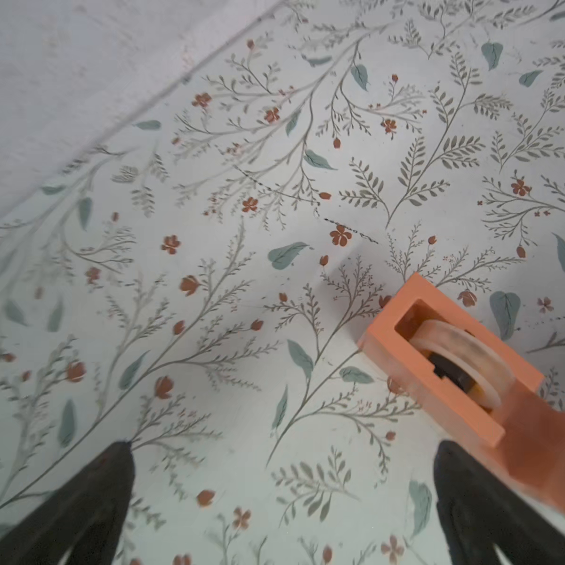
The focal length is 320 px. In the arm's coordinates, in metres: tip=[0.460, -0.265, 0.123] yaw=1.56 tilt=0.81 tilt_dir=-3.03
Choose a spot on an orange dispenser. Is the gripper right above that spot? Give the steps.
Orange dispenser: at (540, 448)
Going straight down, the gripper lands at: (314, 426)
Offset right in the picture: about 0.108 m
Offset up in the picture: about -0.005 m
Picture right, in the arm's axes = (cos(yaw), sin(yaw)) = (cos(1.56), sin(1.56)) = (0.011, 1.000)
Picture up, in the arm's axes = (-sin(yaw), cos(yaw)) = (-1.000, 0.011)
Move = offset right * picture right + offset up * picture up = 0.108 * (0.011, 1.000) + (-0.005) * (-1.000, 0.011) = (0.006, 0.108) m
New position = tip + move = (0.460, -0.265) + (0.006, 0.108) = (0.466, -0.157) m
Distance to move = sqrt(0.006^2 + 0.108^2) = 0.108 m
Lined up (within 0.02 m)? 0.108 >= 0.02, so no
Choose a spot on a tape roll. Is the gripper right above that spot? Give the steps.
Tape roll: at (440, 338)
Going straight down, the gripper lands at: (314, 426)
Offset right in the picture: about 0.066 m
Offset up in the picture: about 0.042 m
Picture right, in the arm's axes = (cos(yaw), sin(yaw)) = (cos(1.56), sin(1.56)) = (0.011, 1.000)
Picture up, in the arm's axes = (-sin(yaw), cos(yaw)) = (-1.000, 0.011)
Move = offset right * picture right + offset up * picture up = 0.066 * (0.011, 1.000) + 0.042 * (-1.000, 0.011) = (-0.041, 0.066) m
New position = tip + move = (0.460, -0.265) + (-0.041, 0.066) = (0.419, -0.199) m
Distance to move = sqrt((-0.041)^2 + 0.066^2) = 0.078 m
Lined up (within 0.02 m)? 0.078 >= 0.02, so no
